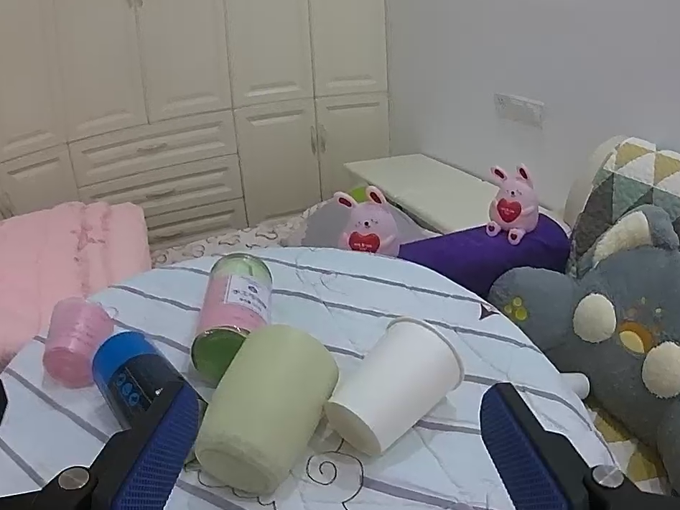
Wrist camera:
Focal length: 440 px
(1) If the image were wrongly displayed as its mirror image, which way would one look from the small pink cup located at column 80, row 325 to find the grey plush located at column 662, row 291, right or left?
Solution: Left
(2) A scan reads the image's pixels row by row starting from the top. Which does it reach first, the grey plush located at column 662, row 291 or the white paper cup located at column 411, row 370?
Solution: The grey plush
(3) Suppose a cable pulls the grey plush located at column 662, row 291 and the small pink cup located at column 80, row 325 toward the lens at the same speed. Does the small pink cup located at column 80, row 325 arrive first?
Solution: Yes
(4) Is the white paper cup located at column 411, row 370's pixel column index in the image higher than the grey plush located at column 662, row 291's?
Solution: No
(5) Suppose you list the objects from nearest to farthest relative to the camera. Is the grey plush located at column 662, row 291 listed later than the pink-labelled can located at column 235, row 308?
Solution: Yes
